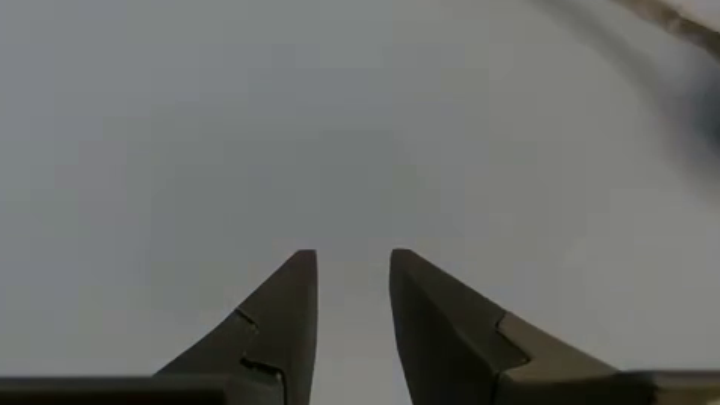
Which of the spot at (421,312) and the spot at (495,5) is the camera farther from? The spot at (495,5)
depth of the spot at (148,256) 15.8 centimetres
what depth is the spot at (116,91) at 15.1 centimetres
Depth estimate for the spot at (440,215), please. 16.0 centimetres
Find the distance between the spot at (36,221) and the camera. 15.5 centimetres
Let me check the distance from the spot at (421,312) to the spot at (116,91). 12.2 centimetres
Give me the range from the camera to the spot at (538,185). 16.0 centimetres
